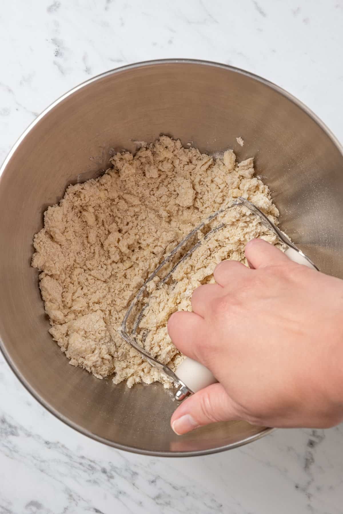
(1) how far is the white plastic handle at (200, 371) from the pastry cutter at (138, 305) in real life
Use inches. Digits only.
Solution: 3.4
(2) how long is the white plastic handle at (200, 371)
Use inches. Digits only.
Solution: 3.9
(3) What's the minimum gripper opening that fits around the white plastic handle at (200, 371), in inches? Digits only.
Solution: 0.9
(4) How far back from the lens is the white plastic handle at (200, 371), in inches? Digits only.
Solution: 13.7
